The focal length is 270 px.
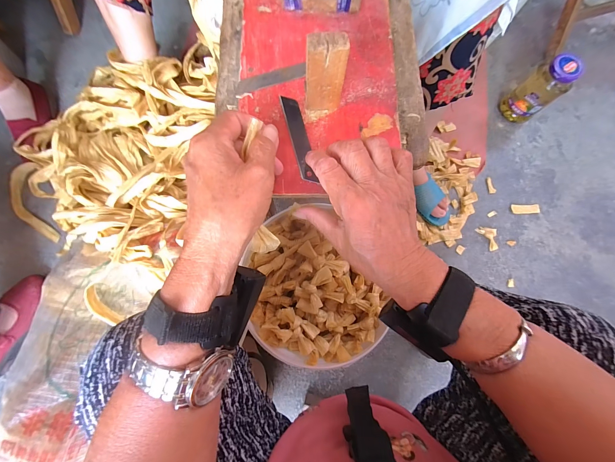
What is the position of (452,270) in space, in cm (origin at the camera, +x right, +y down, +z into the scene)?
(12.2, 3.3, 22.4)

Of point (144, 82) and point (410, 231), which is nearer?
point (410, 231)

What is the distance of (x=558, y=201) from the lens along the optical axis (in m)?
0.75

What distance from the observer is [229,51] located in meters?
0.31

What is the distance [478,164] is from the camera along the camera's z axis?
76.1cm

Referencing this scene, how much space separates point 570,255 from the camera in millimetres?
722

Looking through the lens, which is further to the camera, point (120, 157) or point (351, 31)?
point (120, 157)

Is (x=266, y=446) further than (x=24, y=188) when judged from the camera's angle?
No

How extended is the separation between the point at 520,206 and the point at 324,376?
2.291 feet

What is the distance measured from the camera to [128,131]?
0.66m

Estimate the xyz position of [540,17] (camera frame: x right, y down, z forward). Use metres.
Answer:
(0.787, -0.722, 0.901)

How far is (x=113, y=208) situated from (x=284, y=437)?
1.932 ft

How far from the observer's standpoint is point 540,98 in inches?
27.41

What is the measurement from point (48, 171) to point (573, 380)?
993 millimetres

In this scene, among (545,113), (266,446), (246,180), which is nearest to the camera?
(246,180)

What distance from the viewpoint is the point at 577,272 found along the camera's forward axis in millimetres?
717

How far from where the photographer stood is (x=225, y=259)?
175mm

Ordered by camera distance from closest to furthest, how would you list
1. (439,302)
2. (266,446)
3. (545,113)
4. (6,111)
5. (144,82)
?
1. (439,302)
2. (266,446)
3. (144,82)
4. (6,111)
5. (545,113)

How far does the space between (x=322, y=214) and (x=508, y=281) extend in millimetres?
699

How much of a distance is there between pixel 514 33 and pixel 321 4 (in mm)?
972

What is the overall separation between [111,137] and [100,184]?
0.415ft

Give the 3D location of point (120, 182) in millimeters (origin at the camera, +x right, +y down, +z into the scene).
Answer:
(-439, -113, 627)

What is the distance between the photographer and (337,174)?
21.6 cm
